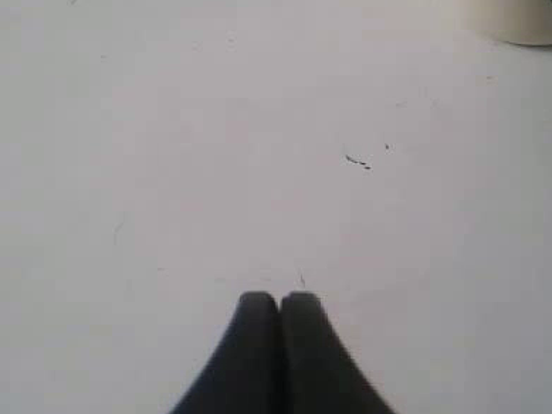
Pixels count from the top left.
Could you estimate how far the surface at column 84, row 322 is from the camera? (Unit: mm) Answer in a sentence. The surface at column 84, row 322 sits about 201 millimetres away.
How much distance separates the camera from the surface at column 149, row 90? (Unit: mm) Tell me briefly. Roughly 257 millimetres from the viewpoint.
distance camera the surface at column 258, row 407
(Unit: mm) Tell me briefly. Around 82 millimetres.
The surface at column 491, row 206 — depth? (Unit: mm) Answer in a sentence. I'd say 204 millimetres.
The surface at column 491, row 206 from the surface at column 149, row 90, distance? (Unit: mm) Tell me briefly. ~129 millimetres
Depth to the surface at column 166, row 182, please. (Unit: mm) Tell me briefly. Looks like 228 millimetres.
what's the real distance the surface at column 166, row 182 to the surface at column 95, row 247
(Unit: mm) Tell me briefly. Looks like 31 millimetres.
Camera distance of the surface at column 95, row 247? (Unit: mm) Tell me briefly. Close to 216 millimetres.
